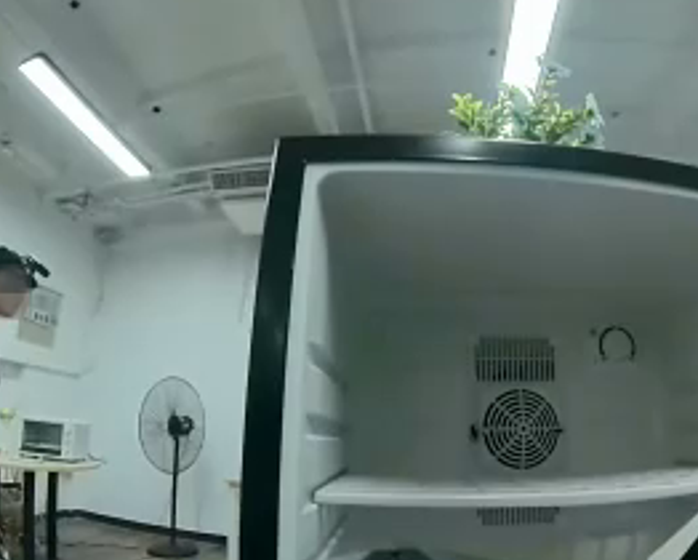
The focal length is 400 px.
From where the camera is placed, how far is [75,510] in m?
3.107

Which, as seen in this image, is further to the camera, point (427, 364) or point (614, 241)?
point (427, 364)

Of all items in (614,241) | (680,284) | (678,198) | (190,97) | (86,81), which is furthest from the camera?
(190,97)

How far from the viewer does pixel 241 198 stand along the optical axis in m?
3.273

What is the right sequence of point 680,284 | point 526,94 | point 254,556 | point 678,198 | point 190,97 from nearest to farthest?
point 254,556, point 678,198, point 680,284, point 526,94, point 190,97

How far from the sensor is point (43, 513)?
8.772 feet

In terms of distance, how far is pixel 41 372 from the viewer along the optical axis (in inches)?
126.39

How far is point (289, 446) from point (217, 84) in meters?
3.256

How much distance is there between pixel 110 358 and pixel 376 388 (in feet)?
13.488

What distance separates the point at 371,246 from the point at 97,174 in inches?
159.07

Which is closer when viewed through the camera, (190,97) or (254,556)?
(254,556)

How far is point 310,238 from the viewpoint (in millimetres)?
234

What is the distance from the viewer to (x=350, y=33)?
2404mm

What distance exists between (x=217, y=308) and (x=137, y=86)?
1.969 meters

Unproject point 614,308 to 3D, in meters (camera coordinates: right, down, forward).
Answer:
(0.280, 0.021, 0.378)

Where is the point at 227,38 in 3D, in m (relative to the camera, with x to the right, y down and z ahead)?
(-0.804, -1.621, 2.543)

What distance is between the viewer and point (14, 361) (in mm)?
2935

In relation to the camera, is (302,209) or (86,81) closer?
(302,209)

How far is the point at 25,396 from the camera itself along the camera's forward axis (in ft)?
9.854

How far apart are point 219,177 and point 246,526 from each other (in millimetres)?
3360

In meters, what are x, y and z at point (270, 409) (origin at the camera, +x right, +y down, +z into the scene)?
(-0.041, 0.065, 0.197)

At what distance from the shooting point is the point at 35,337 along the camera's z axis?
318.4 centimetres

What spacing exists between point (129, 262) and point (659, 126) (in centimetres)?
529.7
